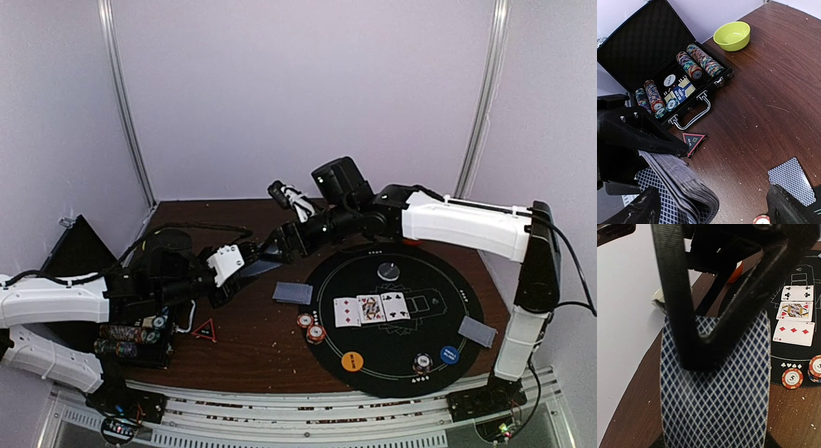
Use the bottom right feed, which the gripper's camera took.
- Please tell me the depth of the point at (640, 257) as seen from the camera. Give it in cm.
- 52.8 cm
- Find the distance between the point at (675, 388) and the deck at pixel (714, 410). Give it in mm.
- 21 mm
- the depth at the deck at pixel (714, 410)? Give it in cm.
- 6.5 cm
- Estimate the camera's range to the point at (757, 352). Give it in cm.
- 6.9 cm
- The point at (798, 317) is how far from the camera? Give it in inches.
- 12.2 in
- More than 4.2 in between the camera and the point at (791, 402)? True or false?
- true
